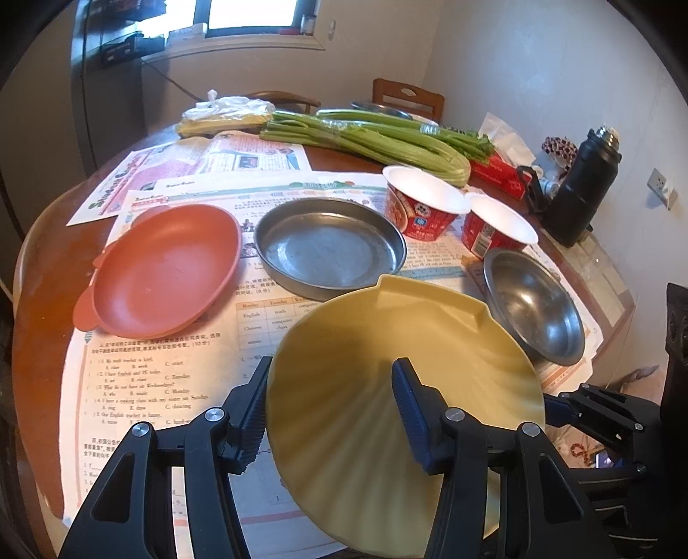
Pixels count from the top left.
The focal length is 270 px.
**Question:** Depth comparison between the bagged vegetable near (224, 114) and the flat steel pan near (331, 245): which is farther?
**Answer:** The bagged vegetable

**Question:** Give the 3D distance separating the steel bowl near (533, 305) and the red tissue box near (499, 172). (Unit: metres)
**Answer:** About 0.392 m

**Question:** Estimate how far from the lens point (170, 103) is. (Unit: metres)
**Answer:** About 0.850 m

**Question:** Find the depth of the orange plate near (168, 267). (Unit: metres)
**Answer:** About 0.197 m

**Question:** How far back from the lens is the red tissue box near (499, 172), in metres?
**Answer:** About 0.476 m

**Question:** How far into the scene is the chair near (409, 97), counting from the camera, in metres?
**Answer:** About 1.051 m

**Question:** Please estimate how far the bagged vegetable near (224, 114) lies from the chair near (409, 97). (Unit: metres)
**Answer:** About 1.084 m

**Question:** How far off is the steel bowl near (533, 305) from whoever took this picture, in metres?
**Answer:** About 0.250 m

